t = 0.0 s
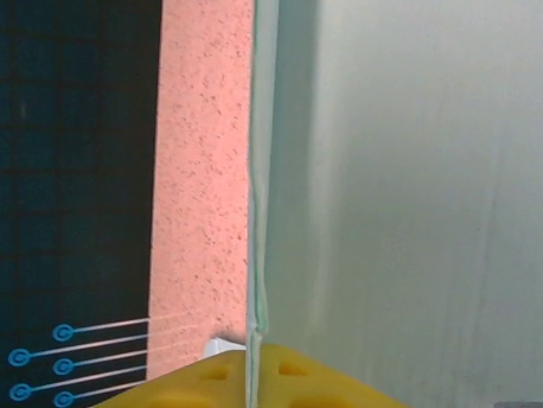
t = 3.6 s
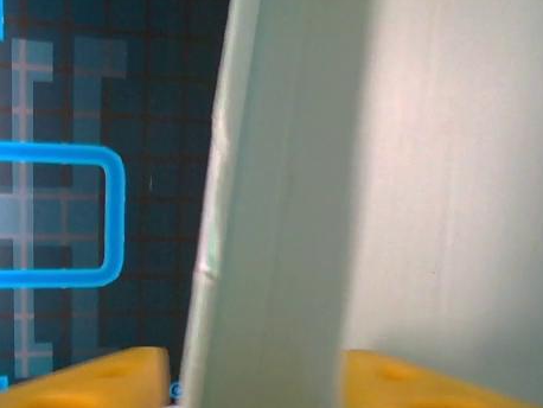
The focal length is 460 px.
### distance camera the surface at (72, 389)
7.1 cm

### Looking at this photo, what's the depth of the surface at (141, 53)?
41.2 cm

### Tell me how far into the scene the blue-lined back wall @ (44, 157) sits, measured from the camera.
40.2 cm

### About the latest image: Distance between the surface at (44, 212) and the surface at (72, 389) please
38.1 cm

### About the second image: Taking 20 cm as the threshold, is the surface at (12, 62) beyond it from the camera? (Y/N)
Y

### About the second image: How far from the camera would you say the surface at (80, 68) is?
40.0 cm

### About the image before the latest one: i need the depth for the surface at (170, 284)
42.3 cm

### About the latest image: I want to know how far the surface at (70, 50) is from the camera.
39.6 cm

